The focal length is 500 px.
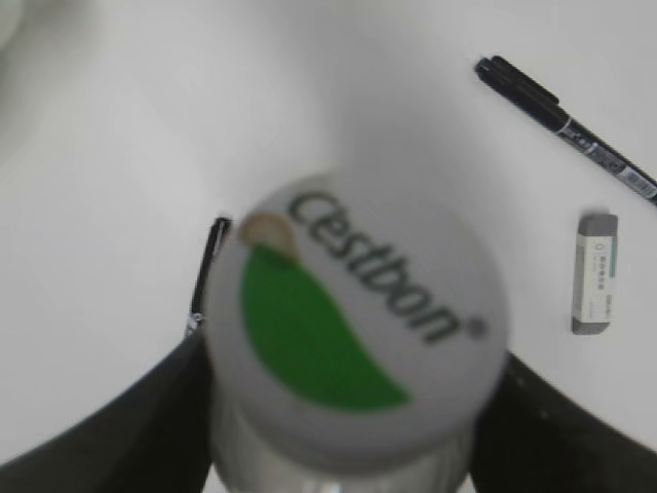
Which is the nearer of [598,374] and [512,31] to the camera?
[512,31]

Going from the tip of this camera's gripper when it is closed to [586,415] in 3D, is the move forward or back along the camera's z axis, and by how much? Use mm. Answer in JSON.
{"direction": "back", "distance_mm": 38}

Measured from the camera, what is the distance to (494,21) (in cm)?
23.7

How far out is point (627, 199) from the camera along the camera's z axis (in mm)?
259

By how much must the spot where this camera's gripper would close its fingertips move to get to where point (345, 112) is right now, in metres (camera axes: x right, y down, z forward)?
(0.005, -0.091, 0.123)

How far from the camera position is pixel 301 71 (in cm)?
23.8

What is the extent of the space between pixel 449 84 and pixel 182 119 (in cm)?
12.8

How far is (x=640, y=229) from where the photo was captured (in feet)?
0.86

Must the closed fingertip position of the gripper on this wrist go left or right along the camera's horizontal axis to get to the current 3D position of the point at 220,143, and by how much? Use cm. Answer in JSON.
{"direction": "left", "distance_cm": 5.5}

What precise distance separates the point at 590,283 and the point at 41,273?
27.5 cm

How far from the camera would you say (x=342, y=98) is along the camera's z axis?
241 mm

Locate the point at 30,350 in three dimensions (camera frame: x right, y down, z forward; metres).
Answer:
(-0.153, 0.063, 0.260)

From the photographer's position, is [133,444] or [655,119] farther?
[655,119]

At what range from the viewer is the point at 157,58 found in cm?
23.3

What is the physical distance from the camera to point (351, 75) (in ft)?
0.78

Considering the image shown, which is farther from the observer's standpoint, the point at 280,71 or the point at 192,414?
the point at 280,71

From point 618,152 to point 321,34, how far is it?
156 millimetres

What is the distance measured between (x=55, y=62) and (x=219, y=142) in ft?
0.26

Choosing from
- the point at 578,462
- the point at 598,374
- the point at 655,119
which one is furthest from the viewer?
the point at 598,374

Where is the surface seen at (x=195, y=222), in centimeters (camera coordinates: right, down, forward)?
(-6.6, -0.3, 25.0)

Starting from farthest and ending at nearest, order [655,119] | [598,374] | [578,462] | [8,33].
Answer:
[598,374] → [655,119] → [8,33] → [578,462]

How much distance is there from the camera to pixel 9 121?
0.24 meters

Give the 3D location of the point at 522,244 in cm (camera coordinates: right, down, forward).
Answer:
(9.9, 0.9, 26.1)

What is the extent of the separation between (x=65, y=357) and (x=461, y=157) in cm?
22.6

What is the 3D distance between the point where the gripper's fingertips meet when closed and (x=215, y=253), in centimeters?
14.0

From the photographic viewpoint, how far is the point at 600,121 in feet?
0.82

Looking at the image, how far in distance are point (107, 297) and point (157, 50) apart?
12.3cm
